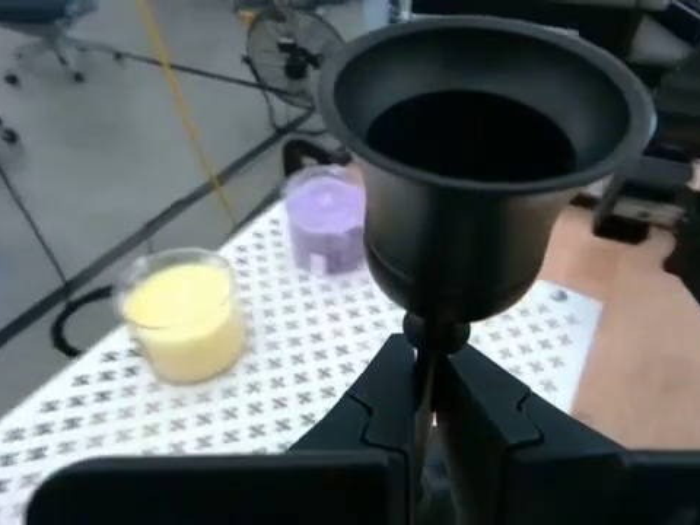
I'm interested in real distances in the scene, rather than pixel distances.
The segment joining point [113, 114] and point [417, 118] has a length of 118.6 inches.
The distance from point [503, 320] to point [390, 206] is 8.1 inches.
Point [24, 261] lies at a distance from point [429, 314] of about 80.5 inches.
In camera coordinates, point [24, 261] has a depth of 68.7 inches.
Looking through the camera, point [113, 114] is about 105.2 inches away.
Of point [429, 314] and point [503, 320], the one sitting further away is point [503, 320].
The depth of point [417, 118] is 3.3 inches.
